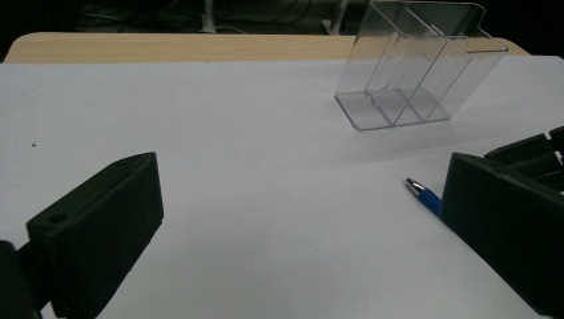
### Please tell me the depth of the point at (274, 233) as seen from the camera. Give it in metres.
0.207 m.

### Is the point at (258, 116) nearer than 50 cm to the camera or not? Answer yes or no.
yes

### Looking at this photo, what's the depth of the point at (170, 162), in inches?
The depth is 9.1 in.

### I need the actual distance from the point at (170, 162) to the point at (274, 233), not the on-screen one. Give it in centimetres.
Straight line: 10.0 cm.

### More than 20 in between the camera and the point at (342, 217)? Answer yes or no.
no

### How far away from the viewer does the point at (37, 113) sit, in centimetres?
Around 24.0 cm.

